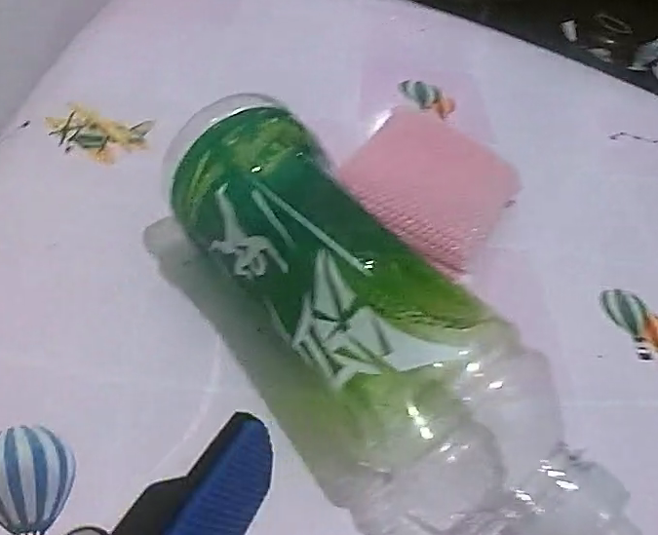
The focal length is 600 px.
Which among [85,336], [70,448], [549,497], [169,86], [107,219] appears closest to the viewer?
[549,497]

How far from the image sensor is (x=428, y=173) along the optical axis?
0.981ft

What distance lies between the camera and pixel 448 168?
1.007 ft

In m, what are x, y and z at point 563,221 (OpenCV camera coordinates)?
(0.141, -0.028, 0.343)

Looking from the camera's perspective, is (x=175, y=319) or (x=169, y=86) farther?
(x=169, y=86)

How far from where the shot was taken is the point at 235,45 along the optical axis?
0.422 meters

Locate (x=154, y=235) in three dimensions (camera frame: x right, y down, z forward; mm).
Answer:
(-86, -15, 285)

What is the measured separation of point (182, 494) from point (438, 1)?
1.509 metres

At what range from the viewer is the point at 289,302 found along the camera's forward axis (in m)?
0.213

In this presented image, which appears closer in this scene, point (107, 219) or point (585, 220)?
point (107, 219)

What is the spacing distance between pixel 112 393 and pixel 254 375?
0.196 ft

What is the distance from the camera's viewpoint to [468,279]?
0.298m

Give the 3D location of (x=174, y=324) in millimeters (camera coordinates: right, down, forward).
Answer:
(-68, 24, 253)

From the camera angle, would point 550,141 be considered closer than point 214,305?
No

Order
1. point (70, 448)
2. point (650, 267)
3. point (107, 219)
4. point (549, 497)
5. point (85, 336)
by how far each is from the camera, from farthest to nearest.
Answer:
point (650, 267) > point (107, 219) > point (85, 336) > point (70, 448) > point (549, 497)

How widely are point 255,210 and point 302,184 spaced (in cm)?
2.1

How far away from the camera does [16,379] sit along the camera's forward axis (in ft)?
0.720

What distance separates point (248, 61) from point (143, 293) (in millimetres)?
215

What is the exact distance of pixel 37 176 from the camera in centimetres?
29.7

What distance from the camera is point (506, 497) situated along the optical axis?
171mm

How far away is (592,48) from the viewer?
1.125 m

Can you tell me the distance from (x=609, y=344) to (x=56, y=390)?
261mm

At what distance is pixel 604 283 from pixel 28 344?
0.971 ft
